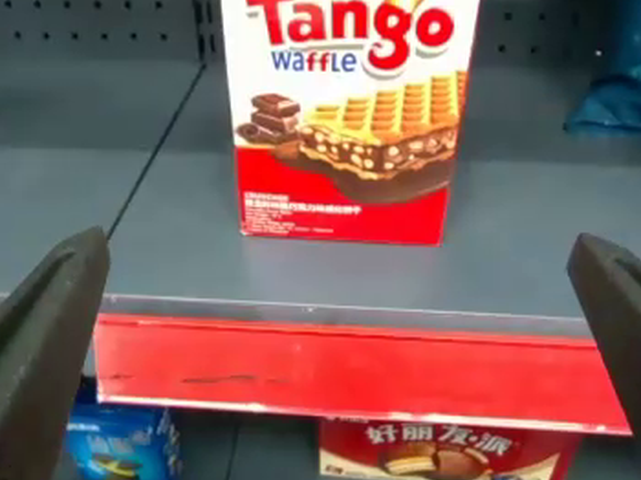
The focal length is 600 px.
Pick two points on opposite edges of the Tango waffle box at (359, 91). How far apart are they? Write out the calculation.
Actual size ≈ 10.8 cm
Edge pixels: (229, 91), (466, 91)
Apparent size = 466 - 229 = 237 px
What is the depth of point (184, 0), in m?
0.482
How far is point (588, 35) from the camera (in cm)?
48.4
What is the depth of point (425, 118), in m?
0.280
